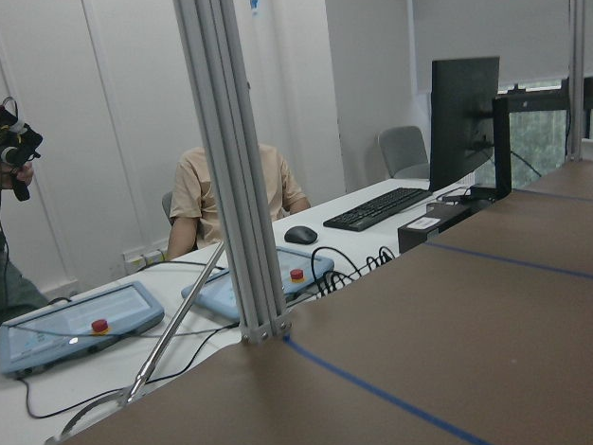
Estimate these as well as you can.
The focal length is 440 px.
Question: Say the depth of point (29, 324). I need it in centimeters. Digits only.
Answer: 94.5

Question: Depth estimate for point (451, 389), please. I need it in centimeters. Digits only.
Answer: 45.9

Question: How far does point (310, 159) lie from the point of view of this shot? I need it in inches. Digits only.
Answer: 104.0

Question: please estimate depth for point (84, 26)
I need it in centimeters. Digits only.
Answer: 213.5

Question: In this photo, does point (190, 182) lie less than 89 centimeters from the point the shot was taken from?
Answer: no

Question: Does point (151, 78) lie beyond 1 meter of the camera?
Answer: yes

